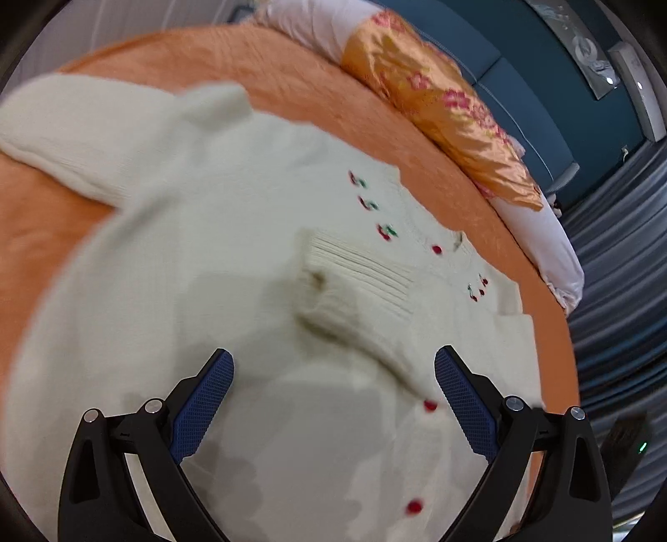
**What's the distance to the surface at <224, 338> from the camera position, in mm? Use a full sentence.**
The estimated depth of the surface at <224, 338> from the camera is 122 mm.

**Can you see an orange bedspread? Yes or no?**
Yes.

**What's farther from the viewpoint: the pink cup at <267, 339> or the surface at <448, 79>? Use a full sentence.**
I'd need a view that shows the pink cup, and this one doesn't.

